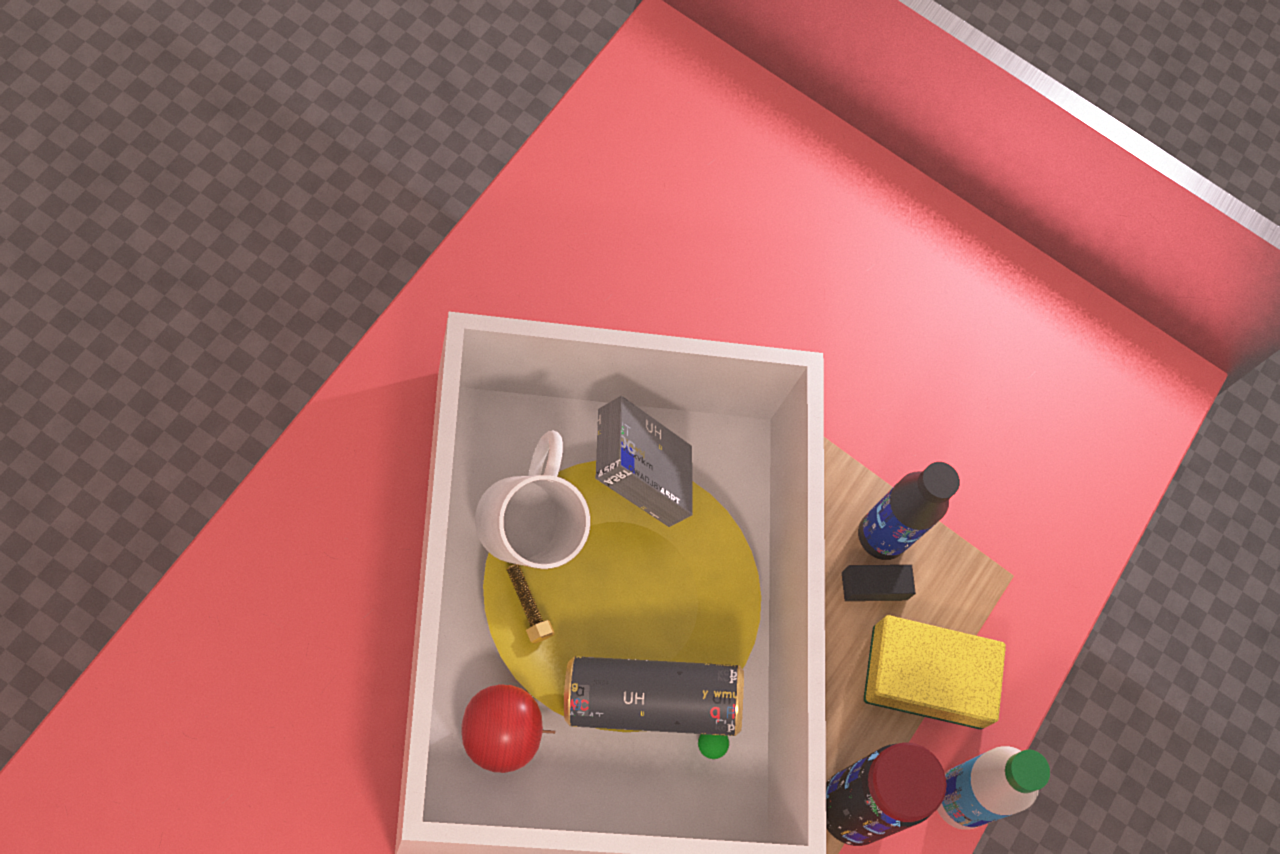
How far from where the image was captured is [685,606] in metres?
1.328

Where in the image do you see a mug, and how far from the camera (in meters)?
(534, 513), 1.301 meters

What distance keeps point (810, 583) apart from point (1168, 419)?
17.72 inches

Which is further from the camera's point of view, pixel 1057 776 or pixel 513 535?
pixel 1057 776

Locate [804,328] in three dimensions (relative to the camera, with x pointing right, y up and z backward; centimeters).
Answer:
(14.6, 8.8, -145.0)

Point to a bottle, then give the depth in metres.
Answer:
(993,786), 1.215 metres

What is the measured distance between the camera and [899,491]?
1.293 meters

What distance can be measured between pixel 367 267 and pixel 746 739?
105.0 cm

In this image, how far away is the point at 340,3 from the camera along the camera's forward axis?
2274mm

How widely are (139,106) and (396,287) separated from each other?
42.2 cm

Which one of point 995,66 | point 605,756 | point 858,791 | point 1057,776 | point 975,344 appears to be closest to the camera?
point 858,791

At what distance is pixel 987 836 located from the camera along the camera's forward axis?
2009 mm

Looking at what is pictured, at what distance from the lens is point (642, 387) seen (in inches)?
53.24

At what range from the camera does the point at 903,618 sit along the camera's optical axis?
136.6 centimetres

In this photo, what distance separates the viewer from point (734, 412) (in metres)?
1.395

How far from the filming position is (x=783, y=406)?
1.366 metres

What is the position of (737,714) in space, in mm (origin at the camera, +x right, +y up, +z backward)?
(72, -214, -1211)

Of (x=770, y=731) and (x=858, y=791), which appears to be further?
(x=770, y=731)

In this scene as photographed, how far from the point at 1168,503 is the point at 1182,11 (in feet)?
2.718
